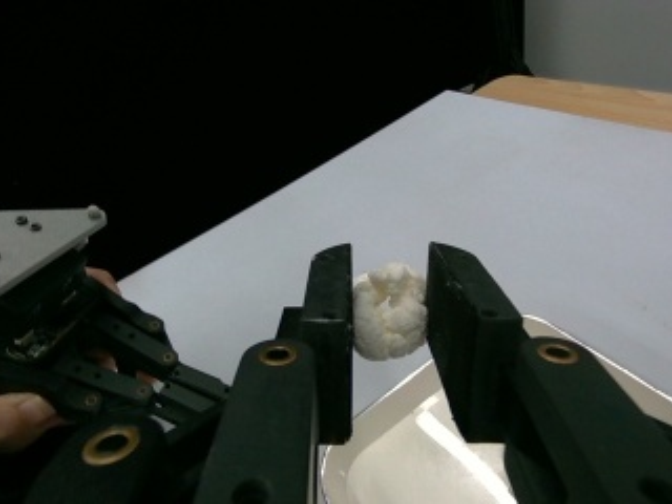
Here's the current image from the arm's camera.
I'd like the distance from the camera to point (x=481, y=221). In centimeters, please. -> 36.5 cm
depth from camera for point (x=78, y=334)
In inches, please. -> 8.7 in
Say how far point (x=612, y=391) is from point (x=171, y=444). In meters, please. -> 0.060 m
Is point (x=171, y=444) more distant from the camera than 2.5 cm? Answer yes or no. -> yes
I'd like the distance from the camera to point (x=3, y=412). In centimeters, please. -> 20.2 cm
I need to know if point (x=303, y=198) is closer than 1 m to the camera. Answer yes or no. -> yes
